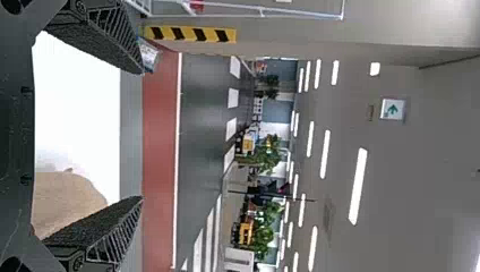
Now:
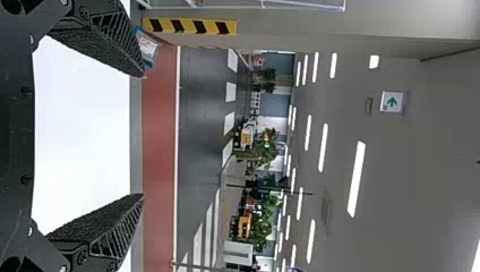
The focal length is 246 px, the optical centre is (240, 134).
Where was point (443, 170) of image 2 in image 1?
[444, 178]
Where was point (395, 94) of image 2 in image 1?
[396, 102]
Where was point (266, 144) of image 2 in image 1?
[268, 150]
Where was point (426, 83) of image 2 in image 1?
[426, 90]
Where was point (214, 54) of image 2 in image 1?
[216, 61]
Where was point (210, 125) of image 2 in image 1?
[211, 130]
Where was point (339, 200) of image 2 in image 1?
[340, 207]
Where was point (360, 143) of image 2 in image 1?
[362, 150]
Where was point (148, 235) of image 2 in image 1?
[147, 241]
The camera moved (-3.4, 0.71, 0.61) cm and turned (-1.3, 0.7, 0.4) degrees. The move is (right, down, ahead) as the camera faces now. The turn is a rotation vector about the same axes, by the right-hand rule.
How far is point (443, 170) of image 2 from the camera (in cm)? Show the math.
In image 1: (444, 178)
Lens distortion: small
With the camera's turn undone = (444, 178) rotated by (1.3, -0.7, -0.4) degrees = (439, 170)
Parallax in x = 439 - 443 = -4 px, too small to triangulate
Depth by eye ~ 215.5 cm
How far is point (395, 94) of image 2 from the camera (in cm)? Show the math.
In image 1: (396, 102)
Lens distortion: small
With the camera's turn undone = (396, 102) rotated by (1.3, -0.7, -0.4) degrees = (392, 95)
Parallax in x = 392 - 395 = -3 px, too small to triangulate
Depth by eye ~ 277.5 cm
